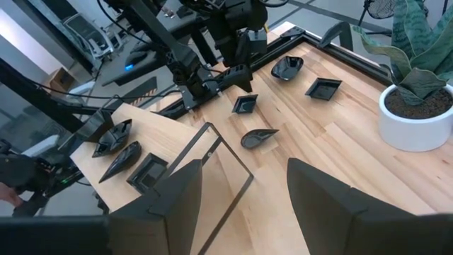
Which way should the gripper move sideways to back away from the potted plant, left or right, from the camera's view?
Answer: left
To back away from the potted plant, should the gripper move toward the left or right side of the image?
Answer: left
If the glossy black dish at [112, 142] were pushed to the right in the image, would it end up nearer the photo's centre?
Answer: yes
